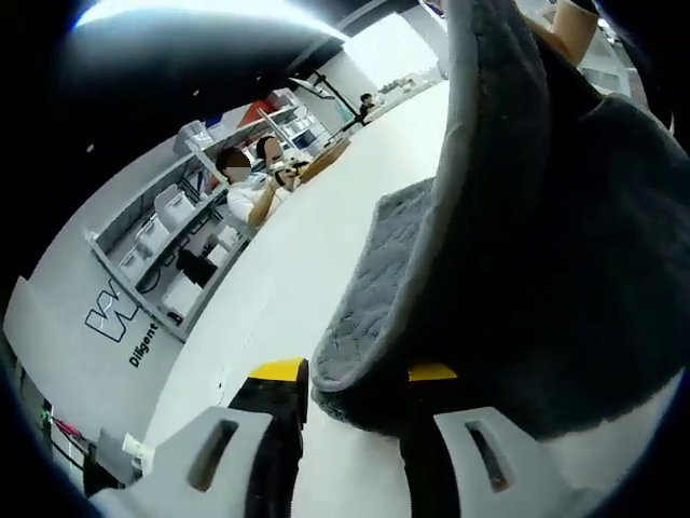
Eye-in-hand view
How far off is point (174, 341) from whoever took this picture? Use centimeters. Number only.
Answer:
180.2
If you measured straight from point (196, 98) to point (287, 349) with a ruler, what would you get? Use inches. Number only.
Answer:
150.9
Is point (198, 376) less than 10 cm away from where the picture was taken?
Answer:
Nope
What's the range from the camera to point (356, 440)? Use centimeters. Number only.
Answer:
11.1
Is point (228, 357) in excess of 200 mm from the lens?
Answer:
Yep
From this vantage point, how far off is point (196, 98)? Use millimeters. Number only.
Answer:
2189
